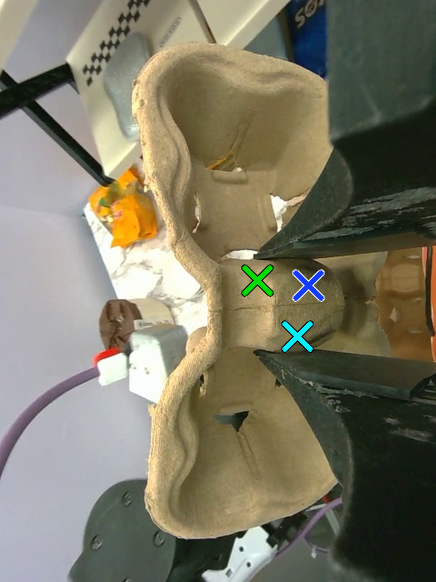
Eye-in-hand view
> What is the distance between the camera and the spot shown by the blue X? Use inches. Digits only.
5.3
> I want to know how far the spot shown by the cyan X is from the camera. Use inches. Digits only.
5.3
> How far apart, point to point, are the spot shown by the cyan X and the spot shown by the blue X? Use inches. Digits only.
0.8
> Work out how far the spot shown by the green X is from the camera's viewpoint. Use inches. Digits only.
5.2
